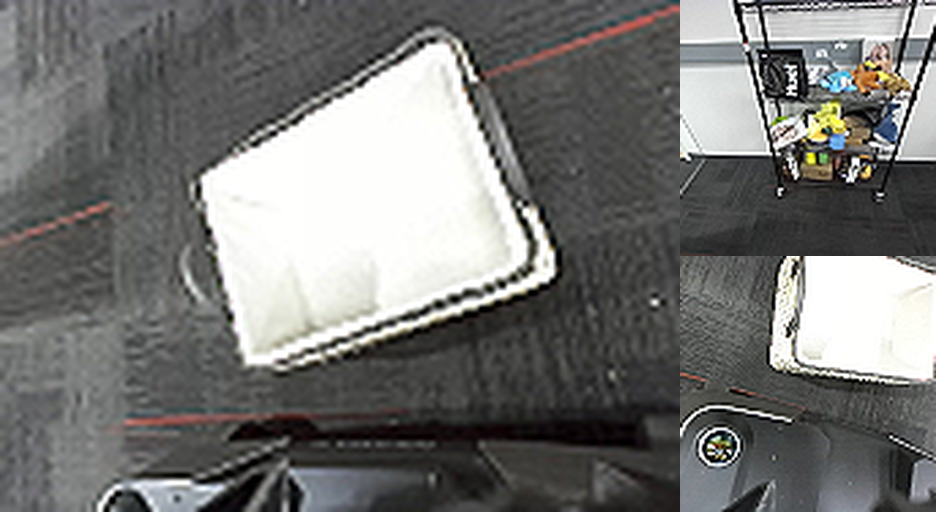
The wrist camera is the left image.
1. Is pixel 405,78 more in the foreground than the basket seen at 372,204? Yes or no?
yes
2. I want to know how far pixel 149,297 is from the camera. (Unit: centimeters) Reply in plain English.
The distance from the camera to pixel 149,297 is 95.4 cm.
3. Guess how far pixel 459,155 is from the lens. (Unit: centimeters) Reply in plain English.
The depth of pixel 459,155 is 63.8 cm.
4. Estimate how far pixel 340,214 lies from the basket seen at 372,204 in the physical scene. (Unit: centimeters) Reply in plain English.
The distance from the basket seen at 372,204 to pixel 340,214 is 5.7 cm.
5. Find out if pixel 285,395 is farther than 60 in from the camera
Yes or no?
no
